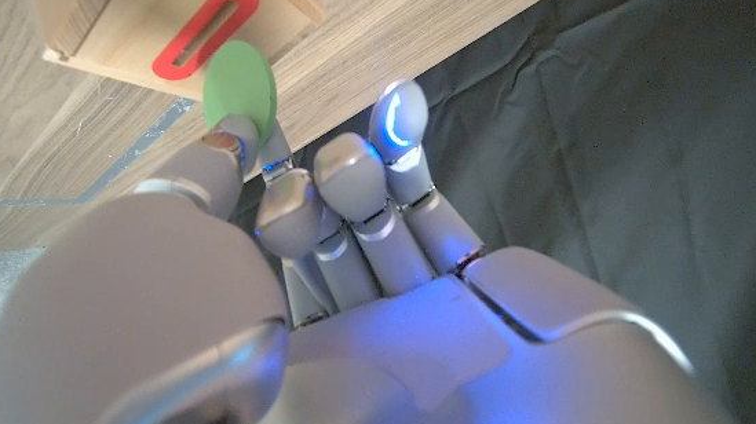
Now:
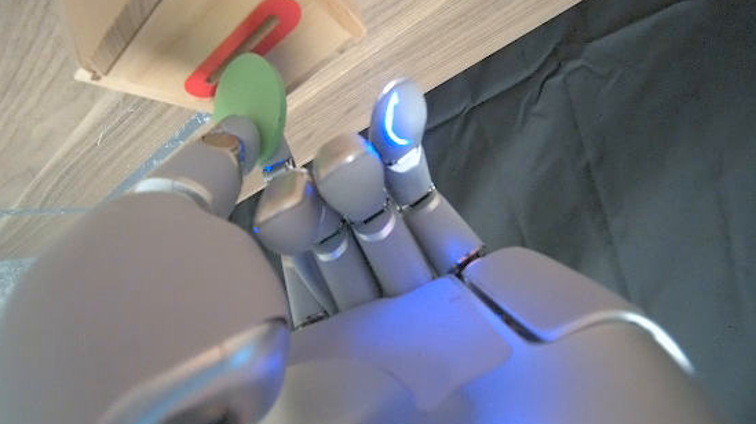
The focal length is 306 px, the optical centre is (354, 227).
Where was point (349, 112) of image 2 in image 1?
[330, 102]
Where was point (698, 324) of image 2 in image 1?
[661, 301]
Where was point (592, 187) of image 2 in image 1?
[564, 173]
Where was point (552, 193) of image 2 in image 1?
[527, 179]
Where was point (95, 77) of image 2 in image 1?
[63, 58]
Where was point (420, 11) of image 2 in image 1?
[393, 1]
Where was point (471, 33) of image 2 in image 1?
[446, 23]
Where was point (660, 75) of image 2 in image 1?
[626, 64]
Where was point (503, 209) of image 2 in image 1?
[481, 196]
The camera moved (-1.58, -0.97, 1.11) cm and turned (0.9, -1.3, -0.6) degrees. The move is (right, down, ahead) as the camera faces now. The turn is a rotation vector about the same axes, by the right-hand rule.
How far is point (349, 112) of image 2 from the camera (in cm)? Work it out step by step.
Match in image 1: (330, 102)
Lens distortion: small, but non-square pixels can throw off triangulation
Estimated depth: about 44.1 cm
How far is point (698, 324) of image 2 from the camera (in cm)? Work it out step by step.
Match in image 1: (661, 301)
Lens distortion: small, but non-square pixels can throw off triangulation
Estimated depth: about 36.3 cm
